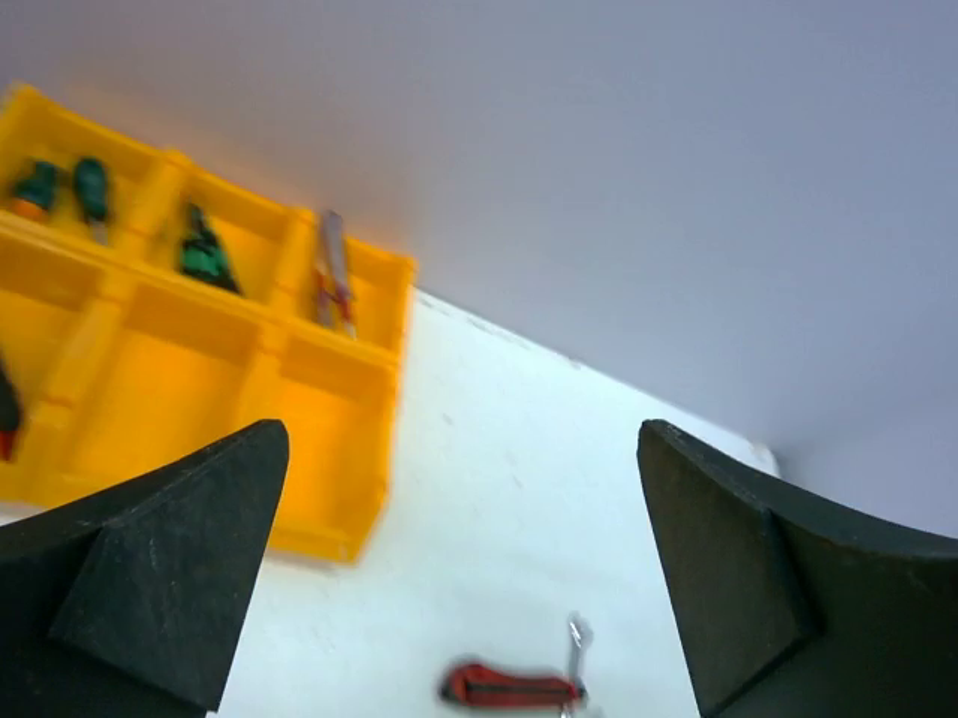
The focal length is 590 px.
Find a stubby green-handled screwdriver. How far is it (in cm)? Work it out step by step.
Location: (92, 186)
Endpoints: (91, 157), (91, 228)
Span in pixels = 228 - 157 = 71 px
Actual span ≈ 6.4 cm
Depth = focal length * actual span / span in pixels = 590 * 6.4 / 71 = 53.2 cm
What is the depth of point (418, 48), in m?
0.46
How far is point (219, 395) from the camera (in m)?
0.51
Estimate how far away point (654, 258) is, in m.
0.64
